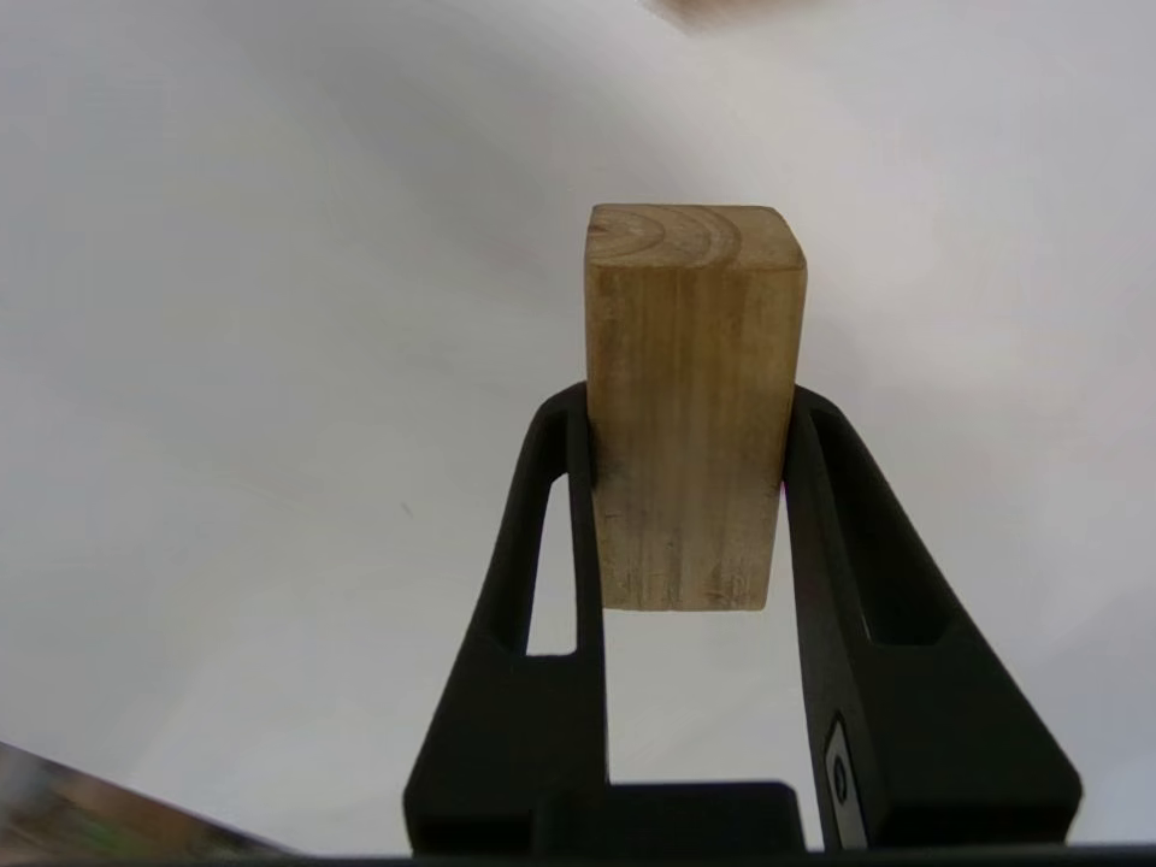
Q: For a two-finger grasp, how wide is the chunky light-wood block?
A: 0.029 m
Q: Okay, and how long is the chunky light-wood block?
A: 0.065 m
